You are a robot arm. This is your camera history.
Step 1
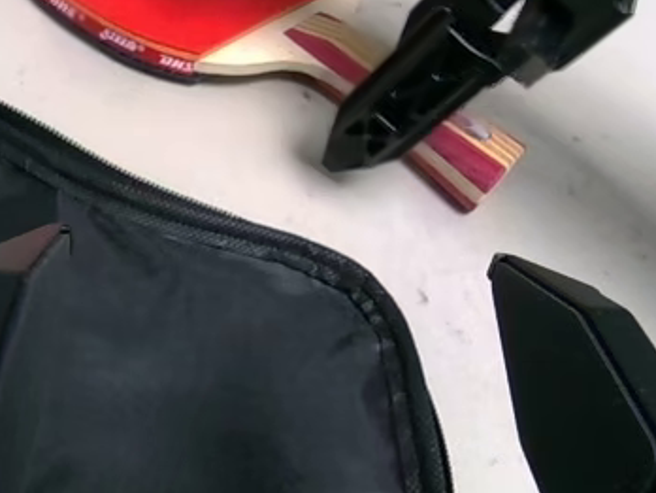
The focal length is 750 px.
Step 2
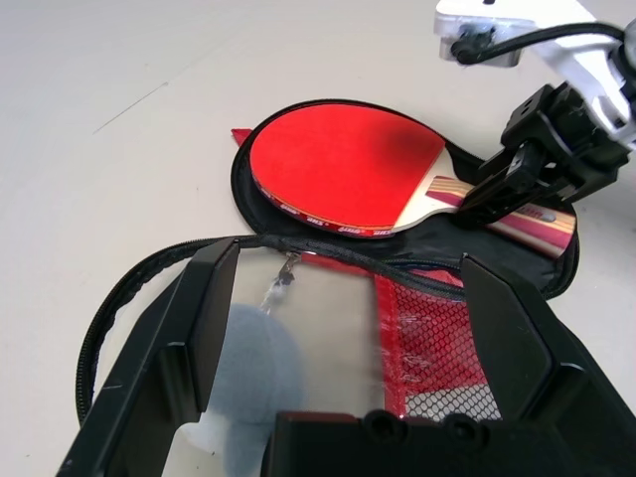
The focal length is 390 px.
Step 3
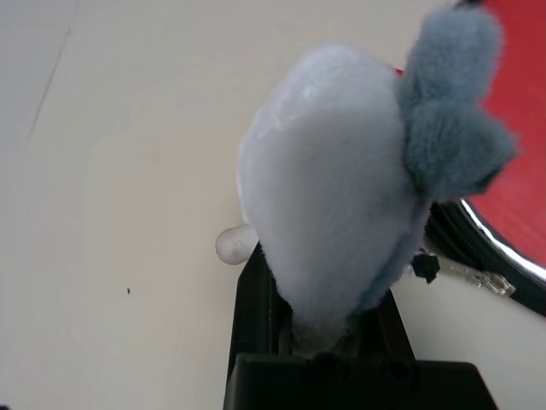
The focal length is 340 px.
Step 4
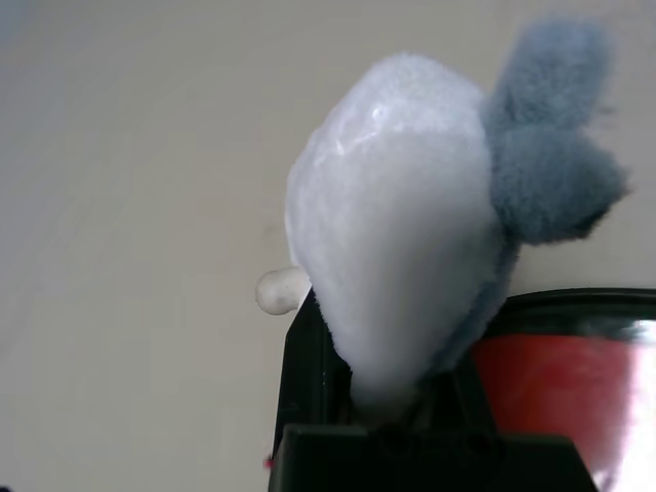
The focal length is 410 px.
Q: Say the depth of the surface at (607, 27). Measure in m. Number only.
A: 0.190
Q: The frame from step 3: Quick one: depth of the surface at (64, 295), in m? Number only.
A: 0.232
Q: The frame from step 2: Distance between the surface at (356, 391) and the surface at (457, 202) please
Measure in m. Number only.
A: 0.152
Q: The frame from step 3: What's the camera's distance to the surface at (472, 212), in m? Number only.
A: 0.151
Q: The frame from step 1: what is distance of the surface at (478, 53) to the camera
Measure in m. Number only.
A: 0.245
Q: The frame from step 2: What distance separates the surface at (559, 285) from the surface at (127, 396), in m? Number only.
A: 0.286
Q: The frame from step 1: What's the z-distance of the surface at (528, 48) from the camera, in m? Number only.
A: 0.240
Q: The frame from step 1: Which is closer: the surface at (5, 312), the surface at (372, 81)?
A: surface at (5, 312)
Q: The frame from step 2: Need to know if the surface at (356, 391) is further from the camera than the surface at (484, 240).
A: No.
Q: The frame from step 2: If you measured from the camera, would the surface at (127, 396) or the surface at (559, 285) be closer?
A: surface at (127, 396)
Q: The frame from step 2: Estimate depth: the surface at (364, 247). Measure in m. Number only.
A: 0.285
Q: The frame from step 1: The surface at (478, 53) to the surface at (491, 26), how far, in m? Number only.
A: 0.016
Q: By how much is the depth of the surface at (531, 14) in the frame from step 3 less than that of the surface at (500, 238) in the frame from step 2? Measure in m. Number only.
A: 0.136
